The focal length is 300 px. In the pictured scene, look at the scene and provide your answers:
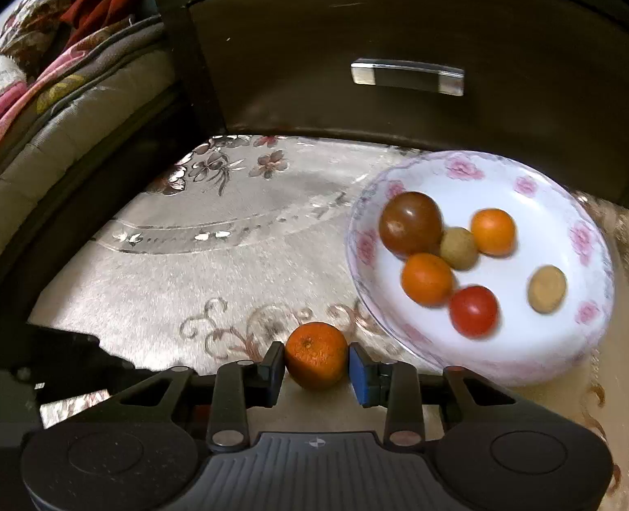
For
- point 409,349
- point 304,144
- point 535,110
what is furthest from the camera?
point 304,144

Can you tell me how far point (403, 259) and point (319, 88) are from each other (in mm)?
186

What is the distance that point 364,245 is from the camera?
0.184 metres

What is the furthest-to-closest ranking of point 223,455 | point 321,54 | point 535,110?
point 321,54
point 535,110
point 223,455

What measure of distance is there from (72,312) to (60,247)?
0.075m

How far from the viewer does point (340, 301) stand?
0.632ft

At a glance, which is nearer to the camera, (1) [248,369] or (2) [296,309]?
(1) [248,369]

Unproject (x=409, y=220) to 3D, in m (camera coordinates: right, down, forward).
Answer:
(0.055, -0.020, 0.168)

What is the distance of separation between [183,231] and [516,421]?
27.7cm

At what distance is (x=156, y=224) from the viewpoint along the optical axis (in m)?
0.274

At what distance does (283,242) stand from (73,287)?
0.725 ft

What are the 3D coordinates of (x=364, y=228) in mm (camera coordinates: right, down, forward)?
(32, -18, 192)

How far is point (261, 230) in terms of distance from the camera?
0.803 ft

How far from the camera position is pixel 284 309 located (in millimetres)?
196

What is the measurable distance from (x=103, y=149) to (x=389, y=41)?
317mm

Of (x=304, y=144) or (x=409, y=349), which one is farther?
(x=304, y=144)

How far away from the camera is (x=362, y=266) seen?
173 millimetres

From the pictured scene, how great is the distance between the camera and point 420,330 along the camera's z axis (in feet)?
0.501

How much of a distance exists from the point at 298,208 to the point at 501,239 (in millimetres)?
160

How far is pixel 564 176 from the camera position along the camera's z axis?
19.8 centimetres

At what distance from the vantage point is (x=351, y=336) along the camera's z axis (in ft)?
0.578

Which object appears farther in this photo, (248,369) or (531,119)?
(531,119)

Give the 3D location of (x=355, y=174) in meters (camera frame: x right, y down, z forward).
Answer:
(0.036, -0.072, 0.262)
